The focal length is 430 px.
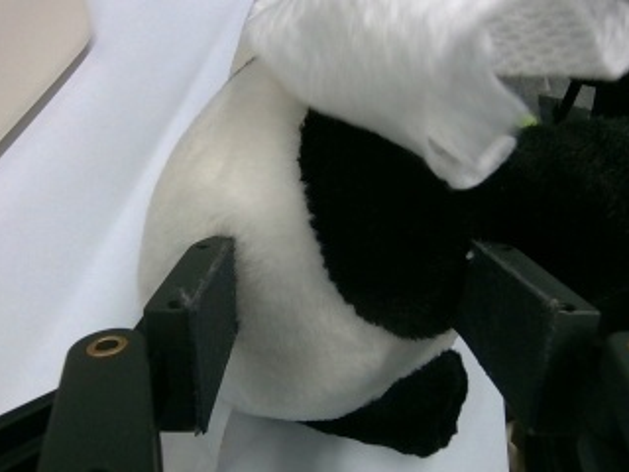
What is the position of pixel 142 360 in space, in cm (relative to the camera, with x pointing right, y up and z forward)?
(-2.6, -1.9, 6.3)

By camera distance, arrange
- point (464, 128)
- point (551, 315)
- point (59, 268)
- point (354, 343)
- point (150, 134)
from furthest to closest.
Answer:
point (150, 134) > point (59, 268) > point (354, 343) > point (464, 128) > point (551, 315)

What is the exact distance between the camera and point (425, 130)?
0.308 ft

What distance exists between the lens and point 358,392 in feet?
0.412

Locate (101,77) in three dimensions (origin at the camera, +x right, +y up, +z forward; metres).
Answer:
(-0.152, 0.112, 0.300)

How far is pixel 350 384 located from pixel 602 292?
68 millimetres

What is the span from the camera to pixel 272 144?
11.9 cm

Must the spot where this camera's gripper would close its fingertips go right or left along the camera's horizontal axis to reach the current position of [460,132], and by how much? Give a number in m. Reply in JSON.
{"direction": "right", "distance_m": 0.023}

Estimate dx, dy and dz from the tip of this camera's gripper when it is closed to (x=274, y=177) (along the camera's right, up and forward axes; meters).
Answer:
(-0.020, 0.023, 0.004)

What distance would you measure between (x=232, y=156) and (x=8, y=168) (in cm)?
20.8

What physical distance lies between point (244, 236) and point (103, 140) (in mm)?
217

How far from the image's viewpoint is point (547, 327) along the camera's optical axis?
6.7 centimetres

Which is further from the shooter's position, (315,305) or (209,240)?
(315,305)

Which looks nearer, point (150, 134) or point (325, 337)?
point (325, 337)

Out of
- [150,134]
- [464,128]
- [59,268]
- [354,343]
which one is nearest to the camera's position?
[464,128]

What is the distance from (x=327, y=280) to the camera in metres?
0.120

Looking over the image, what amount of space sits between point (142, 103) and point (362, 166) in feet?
0.762

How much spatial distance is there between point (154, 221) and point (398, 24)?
3.13 inches

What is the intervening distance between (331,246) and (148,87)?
0.244 meters

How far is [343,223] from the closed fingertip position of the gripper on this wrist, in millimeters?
11

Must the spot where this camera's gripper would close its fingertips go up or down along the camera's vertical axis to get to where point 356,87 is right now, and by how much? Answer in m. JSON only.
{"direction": "up", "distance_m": 0.040}

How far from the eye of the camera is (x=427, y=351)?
110 millimetres

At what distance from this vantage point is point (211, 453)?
17.9 cm

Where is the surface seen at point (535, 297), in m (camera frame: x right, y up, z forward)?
(0.037, -0.010, 0.071)

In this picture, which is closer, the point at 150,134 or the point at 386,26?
the point at 386,26

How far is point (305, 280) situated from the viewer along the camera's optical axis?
119 millimetres

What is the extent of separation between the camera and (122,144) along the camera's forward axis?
0.271 m
